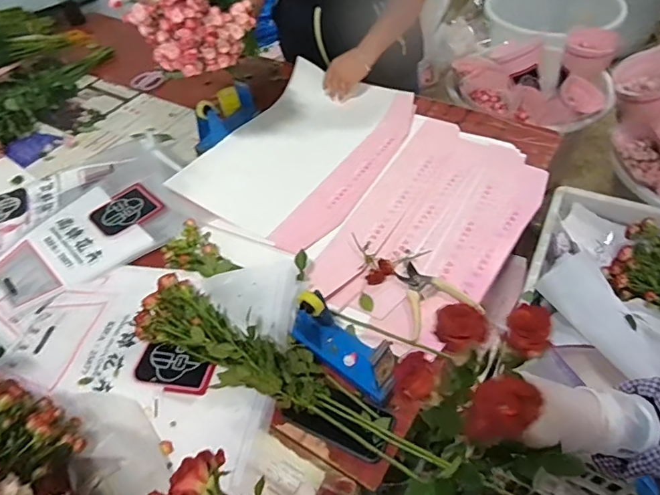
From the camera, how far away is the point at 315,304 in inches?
27.63

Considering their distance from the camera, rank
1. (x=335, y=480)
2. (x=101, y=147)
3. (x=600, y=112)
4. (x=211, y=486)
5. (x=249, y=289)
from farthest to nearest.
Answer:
1. (x=600, y=112)
2. (x=101, y=147)
3. (x=249, y=289)
4. (x=335, y=480)
5. (x=211, y=486)

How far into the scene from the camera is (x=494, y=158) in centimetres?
104.7

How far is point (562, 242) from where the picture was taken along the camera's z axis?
1.215 metres

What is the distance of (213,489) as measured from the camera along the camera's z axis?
11.29 inches

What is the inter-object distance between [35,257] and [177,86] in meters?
0.680

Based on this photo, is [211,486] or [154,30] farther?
[154,30]

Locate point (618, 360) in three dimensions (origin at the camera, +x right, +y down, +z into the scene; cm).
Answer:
(57.0, 22.4, 87.7)

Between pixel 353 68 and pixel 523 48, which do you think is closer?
pixel 353 68

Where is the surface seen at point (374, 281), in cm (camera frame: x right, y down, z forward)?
(8.3, 6.3, 83.6)

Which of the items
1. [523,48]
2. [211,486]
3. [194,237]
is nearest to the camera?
[211,486]

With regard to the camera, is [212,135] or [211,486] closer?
[211,486]

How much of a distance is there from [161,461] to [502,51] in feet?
6.432

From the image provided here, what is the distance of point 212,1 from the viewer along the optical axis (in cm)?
93.7

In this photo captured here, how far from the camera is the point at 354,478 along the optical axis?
2.120 feet

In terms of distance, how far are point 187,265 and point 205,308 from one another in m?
0.174

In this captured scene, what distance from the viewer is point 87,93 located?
1464 mm

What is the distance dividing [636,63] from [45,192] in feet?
5.688

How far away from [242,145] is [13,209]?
55.1 cm

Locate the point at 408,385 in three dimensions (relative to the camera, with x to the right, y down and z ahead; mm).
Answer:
(43, 76, 249)

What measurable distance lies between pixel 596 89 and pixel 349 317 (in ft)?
4.862

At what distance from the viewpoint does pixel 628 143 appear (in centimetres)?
146.8

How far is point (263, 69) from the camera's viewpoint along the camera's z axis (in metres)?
1.405
